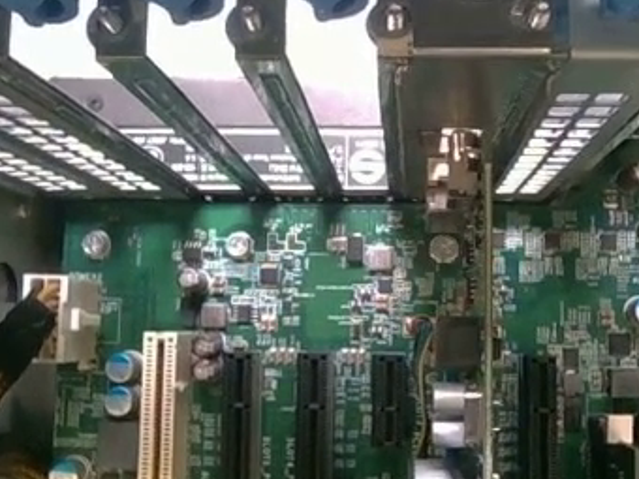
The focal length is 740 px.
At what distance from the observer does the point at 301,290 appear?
21.4 cm

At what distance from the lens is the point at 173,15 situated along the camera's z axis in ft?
0.342

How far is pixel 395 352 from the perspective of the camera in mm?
208

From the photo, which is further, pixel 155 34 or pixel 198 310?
pixel 198 310

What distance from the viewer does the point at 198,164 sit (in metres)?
0.184

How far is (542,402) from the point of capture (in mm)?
198

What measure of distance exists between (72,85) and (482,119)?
0.071 meters

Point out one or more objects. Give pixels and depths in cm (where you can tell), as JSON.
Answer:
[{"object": "motherboard", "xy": [344, 288], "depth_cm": 21.2}, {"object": "gpu", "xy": [482, 344]}]

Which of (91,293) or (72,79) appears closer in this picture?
(72,79)

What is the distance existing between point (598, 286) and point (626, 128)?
0.079 meters

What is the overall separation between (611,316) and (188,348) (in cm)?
11.9

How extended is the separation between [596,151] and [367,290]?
0.269 ft

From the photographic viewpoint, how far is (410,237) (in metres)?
0.212

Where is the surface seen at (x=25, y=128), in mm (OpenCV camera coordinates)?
(-57, -21, 148)

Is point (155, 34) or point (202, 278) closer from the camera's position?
point (155, 34)

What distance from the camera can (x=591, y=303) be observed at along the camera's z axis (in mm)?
204

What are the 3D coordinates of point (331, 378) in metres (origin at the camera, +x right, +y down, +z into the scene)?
(0.004, 0.039, 0.208)

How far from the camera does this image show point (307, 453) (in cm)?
20.6
